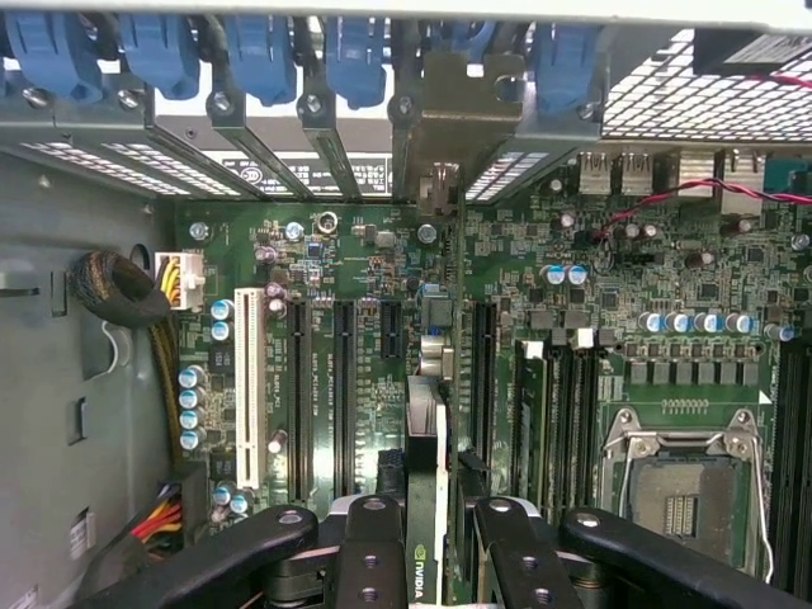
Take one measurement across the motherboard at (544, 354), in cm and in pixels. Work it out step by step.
Physical size ≈ 27.5 cm
Endpoints: (180, 323), (781, 375)
Apparent size = √((781 − 180)² + (375 − 323)²) = 603 px
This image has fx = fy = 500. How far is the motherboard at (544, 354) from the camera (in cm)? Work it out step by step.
Depth = focal length × physical size / apparent size = 500 × 27.5 / 603 = 22.8 cm
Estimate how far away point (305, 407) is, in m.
0.223
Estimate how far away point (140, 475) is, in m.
0.203
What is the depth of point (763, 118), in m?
0.160
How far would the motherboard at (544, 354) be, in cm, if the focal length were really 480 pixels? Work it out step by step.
Depth = focal length × physical size / apparent size = 480 × 27.5 / 603 = 21.9 cm
